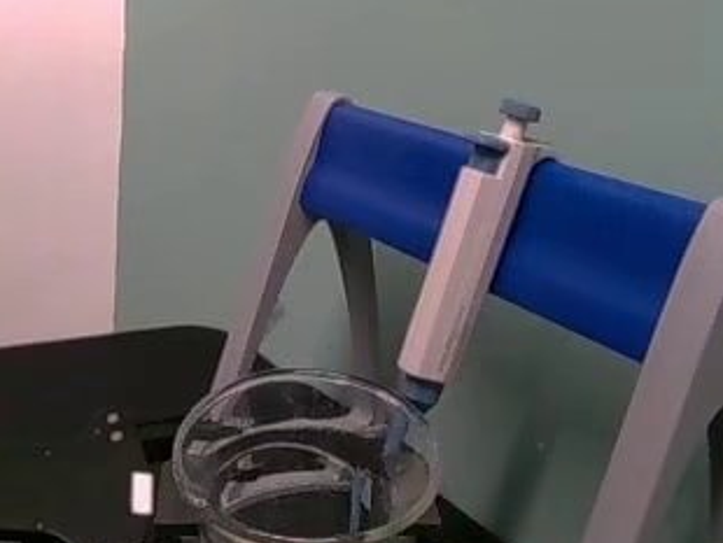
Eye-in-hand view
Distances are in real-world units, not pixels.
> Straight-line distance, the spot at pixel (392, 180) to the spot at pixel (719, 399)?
Looks like 20.5 cm.
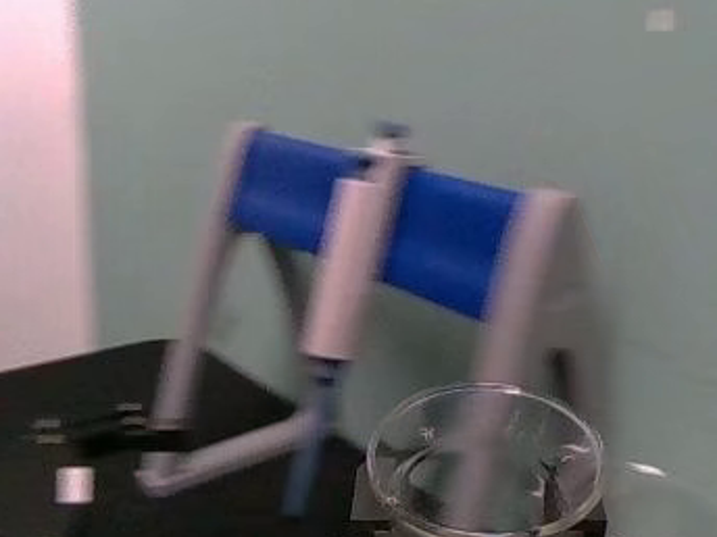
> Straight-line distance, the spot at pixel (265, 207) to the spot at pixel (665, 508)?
Looks like 31.4 cm.
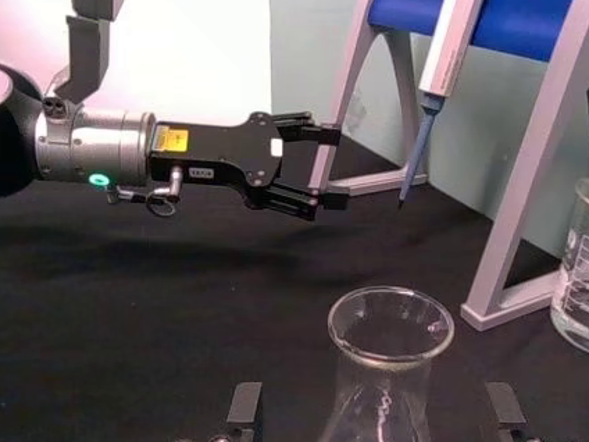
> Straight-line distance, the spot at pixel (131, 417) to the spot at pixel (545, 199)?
Looks like 42.9 cm.
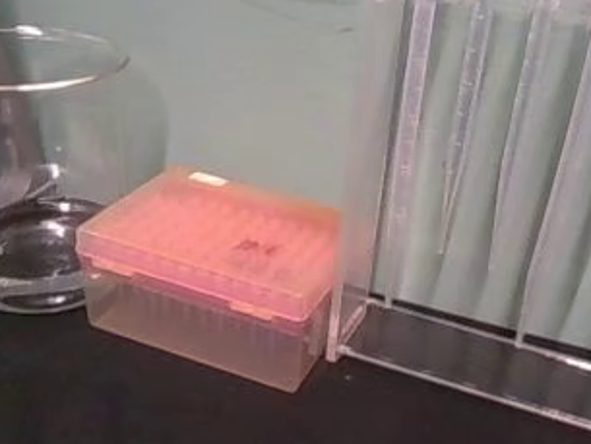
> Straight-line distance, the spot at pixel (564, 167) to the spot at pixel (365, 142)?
Looks like 9.3 cm.
